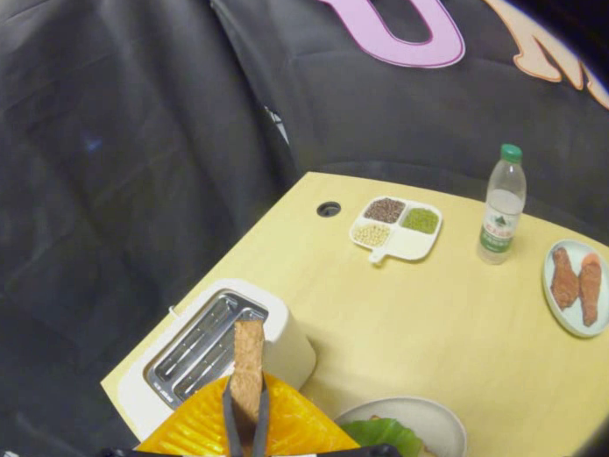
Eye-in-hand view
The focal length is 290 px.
Q: In three-dimensional space, how far apart are the leafy greens at pixel x=386, y=437 and the plate at pixel x=443, y=433, in centimetres? Roughly is fine. Don't use digits.
A: Seven centimetres.
Q: how far away is the leafy greens at pixel x=386, y=437 from the camera in this shot
[centimetres] Roughly is fine. Don't use digits.
A: Twenty-two centimetres.
Q: Tell me the distance from the camera to the plate at pixel x=443, y=433. [centimetres] Roughly is fine. Don't use digits.
A: Twenty-two centimetres.
Q: Can you estimate how far the spot at x=308, y=180 is from the spot at x=348, y=296, in centimetres? Roughly is fine. Don't use digits.
A: Forty-five centimetres.
Q: I want to know how far the spot at x=220, y=235 is from the camera. [centimetres] Roughly is fine. Don't use digits.
A: Eighty-five centimetres.
Q: Which of the spot at x=308, y=180 and the spot at x=193, y=340 is at the greater distance from the camera?
A: The spot at x=308, y=180.
Q: Checking: how far is the spot at x=27, y=393 from my camera right now, in centimetres? Roughly is fine. Don't use digits.
A: Forty-one centimetres.
